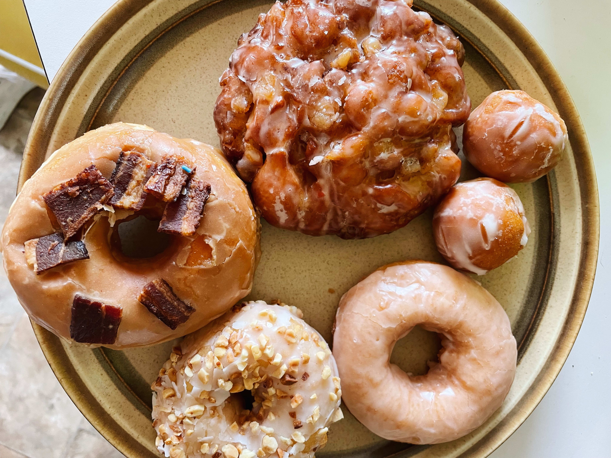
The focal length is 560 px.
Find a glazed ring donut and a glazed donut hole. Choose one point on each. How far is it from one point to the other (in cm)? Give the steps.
Glazed ring donut: at (445, 380), depth ~ 27.3 cm
Glazed donut hole: at (514, 137), depth ~ 25.3 cm
Gap across the image ~ 11.8 cm
Depth gap = 27.3 - 25.3 = 2.0 cm
Distance = sqrt(gap across the image**2 + depth gap**2) = sqrt(11.8**2 + 2.0**2) = 12.0 cm
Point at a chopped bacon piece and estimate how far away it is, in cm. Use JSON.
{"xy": [78, 199], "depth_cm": 22.5}
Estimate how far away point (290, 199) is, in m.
0.25
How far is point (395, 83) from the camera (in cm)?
23.5
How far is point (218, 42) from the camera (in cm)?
27.7
